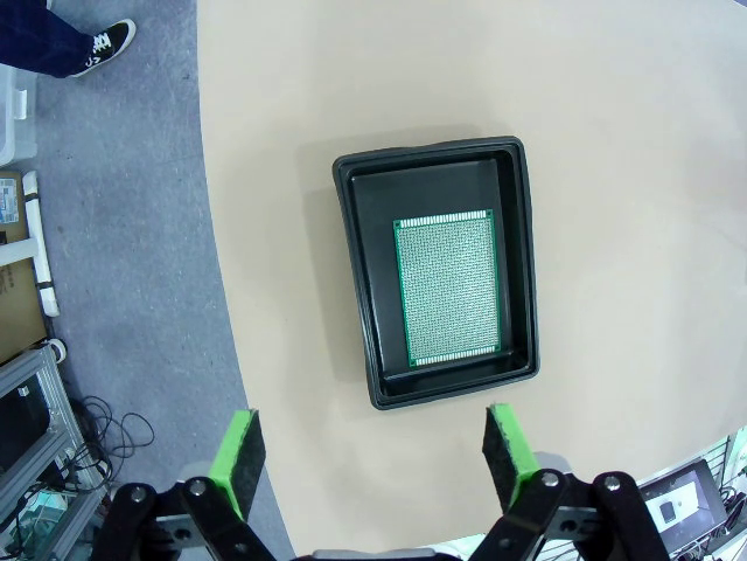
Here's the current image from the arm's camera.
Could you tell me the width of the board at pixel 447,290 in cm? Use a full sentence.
A gripper closing on the board at pixel 447,290 needs an opening of about 7.7 centimeters.
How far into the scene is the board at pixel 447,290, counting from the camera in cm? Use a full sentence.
The board at pixel 447,290 has a depth from the camera of 32.7 centimeters.
